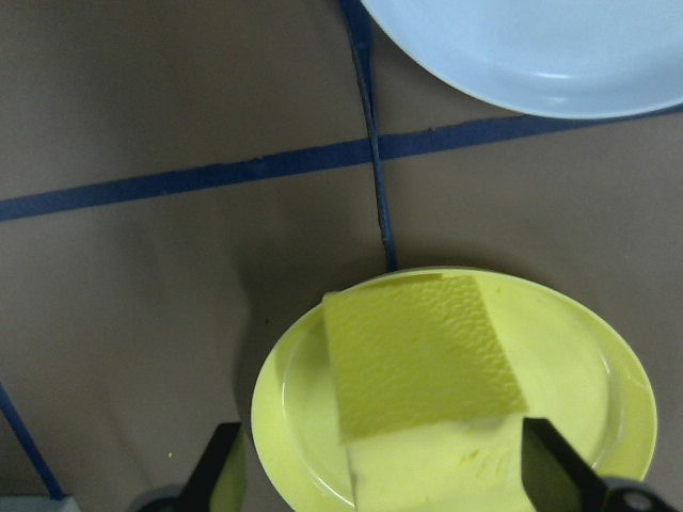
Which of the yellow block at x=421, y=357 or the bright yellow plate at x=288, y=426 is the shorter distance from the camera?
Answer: the yellow block
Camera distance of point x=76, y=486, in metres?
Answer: 0.323 metres
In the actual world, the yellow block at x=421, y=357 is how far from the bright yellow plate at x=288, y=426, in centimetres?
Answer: 11.6 centimetres
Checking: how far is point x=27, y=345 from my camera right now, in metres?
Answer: 0.278 metres
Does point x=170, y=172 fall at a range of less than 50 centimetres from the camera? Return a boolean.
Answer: true
